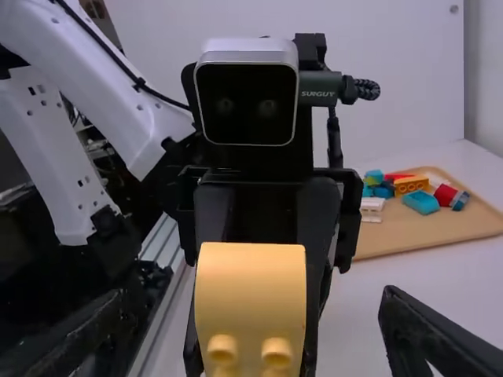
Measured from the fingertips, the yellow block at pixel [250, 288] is 1.1 centimetres away.
